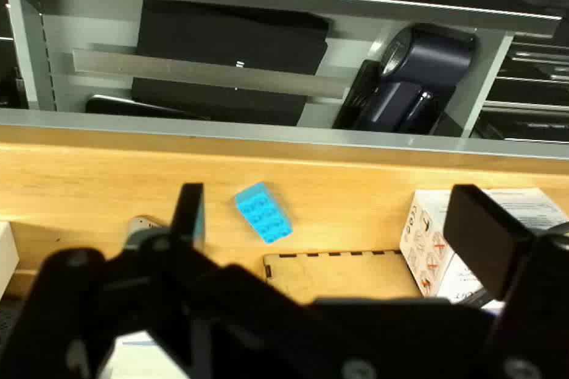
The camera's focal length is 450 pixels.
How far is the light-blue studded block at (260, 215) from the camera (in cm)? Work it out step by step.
Real span ≈ 4.1 cm
Endpoints: (249, 223), (278, 203)
Span in pixels = sqrt((278 - 249)^2 + (223 - 203)^2) = 35 px
Distance from the camera = focal length * real span / span in pixels = 450 * 4.1 / 35 = 52.7 cm
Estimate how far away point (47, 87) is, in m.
0.52
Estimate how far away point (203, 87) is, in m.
0.55
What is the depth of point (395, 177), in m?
0.51
